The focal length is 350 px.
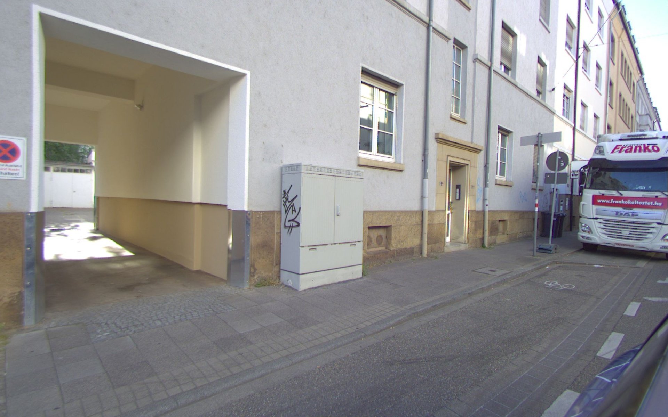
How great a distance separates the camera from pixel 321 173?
211 inches

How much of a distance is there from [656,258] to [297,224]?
11.0 meters

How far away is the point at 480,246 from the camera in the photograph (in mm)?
10344

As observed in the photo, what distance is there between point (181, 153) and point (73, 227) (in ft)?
30.3

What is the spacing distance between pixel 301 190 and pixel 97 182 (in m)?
10.9

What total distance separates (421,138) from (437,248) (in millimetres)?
2727

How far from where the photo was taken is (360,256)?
6.80 m

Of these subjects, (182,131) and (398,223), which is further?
(398,223)

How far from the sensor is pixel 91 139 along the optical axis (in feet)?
40.4

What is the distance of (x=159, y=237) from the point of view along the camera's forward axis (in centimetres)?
782

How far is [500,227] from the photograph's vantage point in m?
11.7

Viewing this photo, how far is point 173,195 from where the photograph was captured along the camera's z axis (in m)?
6.91

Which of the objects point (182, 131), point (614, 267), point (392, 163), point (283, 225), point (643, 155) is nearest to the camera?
point (283, 225)

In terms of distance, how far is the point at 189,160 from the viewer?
630cm

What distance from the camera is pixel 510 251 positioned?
9.50m

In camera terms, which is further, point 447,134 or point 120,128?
point 120,128

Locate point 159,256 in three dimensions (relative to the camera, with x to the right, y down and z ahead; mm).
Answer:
(-3590, 1066, 7279)

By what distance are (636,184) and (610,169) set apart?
83 centimetres

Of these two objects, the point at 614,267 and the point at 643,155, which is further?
the point at 643,155

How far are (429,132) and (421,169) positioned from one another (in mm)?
890

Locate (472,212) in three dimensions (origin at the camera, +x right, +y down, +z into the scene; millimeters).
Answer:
(4192, 216, 10140)

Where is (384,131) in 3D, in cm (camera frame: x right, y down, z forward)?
(133, -168, 829)

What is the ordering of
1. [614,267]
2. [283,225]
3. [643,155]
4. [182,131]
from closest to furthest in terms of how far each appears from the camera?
1. [283,225]
2. [182,131]
3. [614,267]
4. [643,155]
